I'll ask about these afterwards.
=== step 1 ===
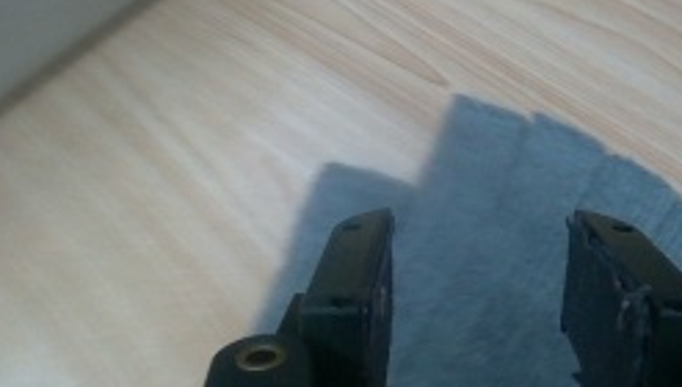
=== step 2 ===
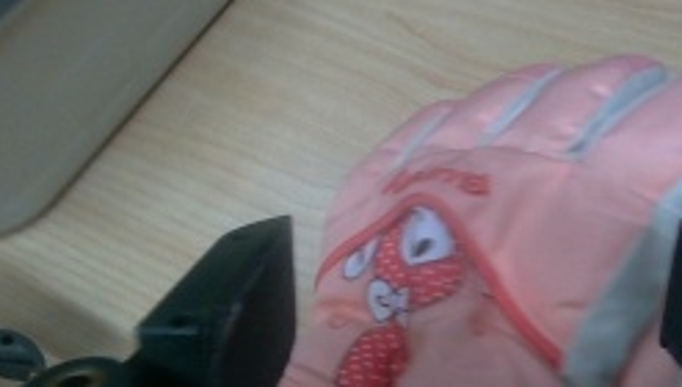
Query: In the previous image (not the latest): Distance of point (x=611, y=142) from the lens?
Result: Approximately 18.0 centimetres
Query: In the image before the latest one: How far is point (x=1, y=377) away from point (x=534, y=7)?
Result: Approximately 20.0 centimetres
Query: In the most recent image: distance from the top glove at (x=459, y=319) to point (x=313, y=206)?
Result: Approximately 13.7 centimetres
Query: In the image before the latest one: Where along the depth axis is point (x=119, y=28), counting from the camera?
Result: Approximately 22.4 centimetres
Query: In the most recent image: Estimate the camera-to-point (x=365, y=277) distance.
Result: Approximately 13.5 centimetres
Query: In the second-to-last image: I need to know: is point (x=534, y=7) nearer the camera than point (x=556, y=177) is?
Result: Nope
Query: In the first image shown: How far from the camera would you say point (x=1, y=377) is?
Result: Approximately 16.6 centimetres
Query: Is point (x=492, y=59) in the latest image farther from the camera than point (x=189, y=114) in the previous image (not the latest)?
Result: Yep
